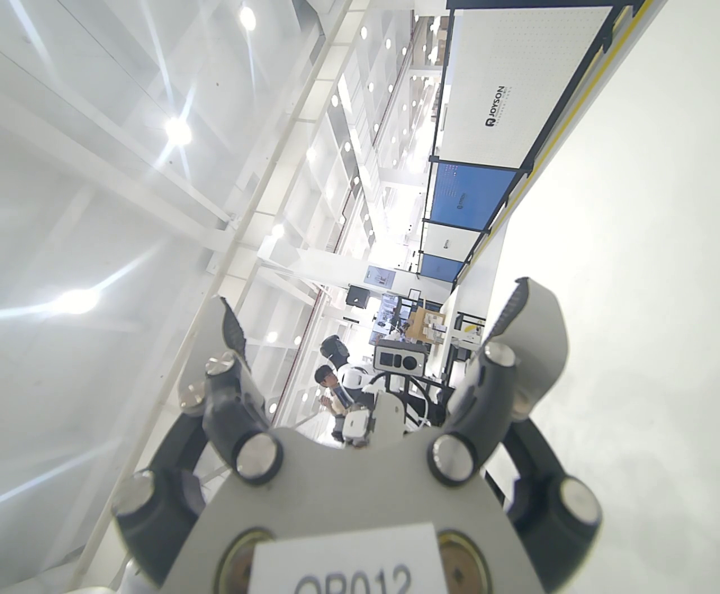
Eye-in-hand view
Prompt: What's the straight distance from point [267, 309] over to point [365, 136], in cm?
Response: Best guess: 614.1 cm.

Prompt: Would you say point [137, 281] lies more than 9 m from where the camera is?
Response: No

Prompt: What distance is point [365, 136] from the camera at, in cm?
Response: Somewhere near 786.7 cm.

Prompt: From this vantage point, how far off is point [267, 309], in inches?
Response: Close to 300.0 in.

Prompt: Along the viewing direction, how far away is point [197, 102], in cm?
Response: Maybe 548.1 cm.

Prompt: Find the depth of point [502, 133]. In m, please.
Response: About 2.481 m.

